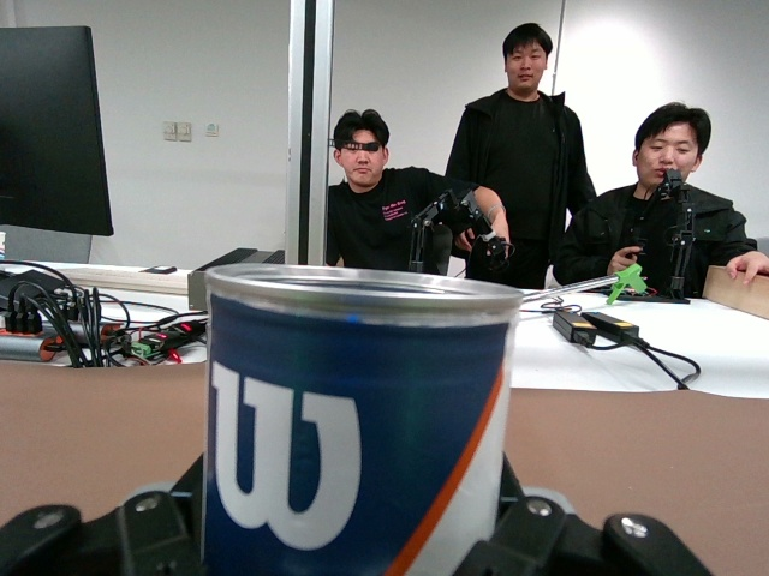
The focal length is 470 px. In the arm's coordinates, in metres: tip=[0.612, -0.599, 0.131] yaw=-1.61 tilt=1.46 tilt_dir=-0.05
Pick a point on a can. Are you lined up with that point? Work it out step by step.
Can: pixel (358, 383)
Going straight down, the gripper lands at: (358, 469)
Gap right in the picture ≈ 0.001 m
Gap up in the picture ≈ -0.070 m, after correcting for the viewing angle (in raw pixels, the point is above the landing spot)
Picture right, in the arm's axes = (cos(yaw), sin(yaw)) = (cos(-1.61), sin(-1.61)) = (-0.039, -0.999)
Picture up, in the arm's axes = (-sin(yaw), cos(yaw)) = (0.999, -0.039)
Move = gap right × picture right + gap up × picture up = 0.001 × (-0.039, -0.999) + (-0.070) × (0.999, -0.039) = (-0.070, 0.002) m
New position = tip + move = (0.612, -0.599) + (-0.070, 0.002) = (0.542, -0.597) m
Distance to move = √((-0.070)² + 0.002²) = 0.070 m
Lined up (within 0.02 m)? 0.070 ≥ 0.02, so no
